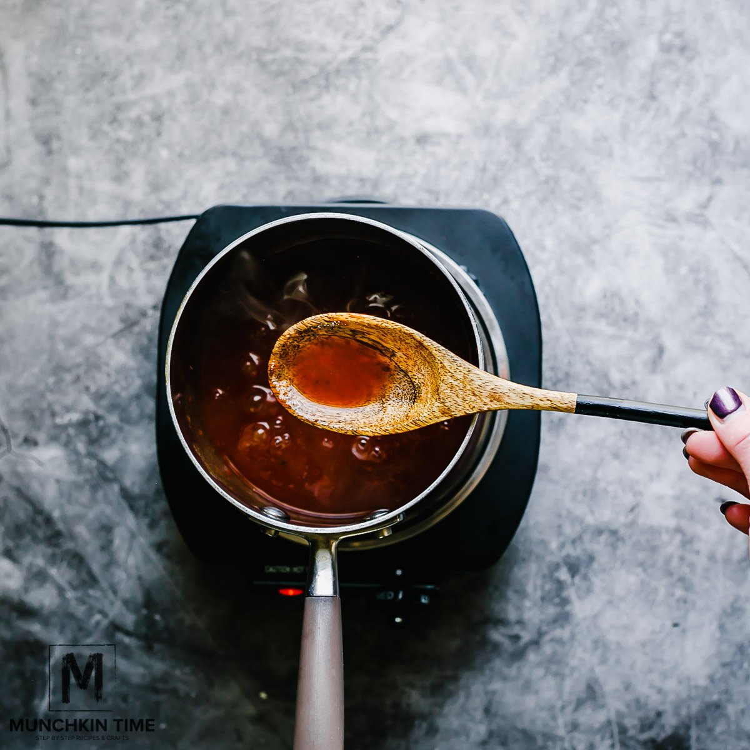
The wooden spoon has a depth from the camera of 0.59 m.
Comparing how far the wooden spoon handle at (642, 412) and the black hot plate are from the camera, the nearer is the wooden spoon handle.
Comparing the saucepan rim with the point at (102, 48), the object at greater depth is the point at (102, 48).
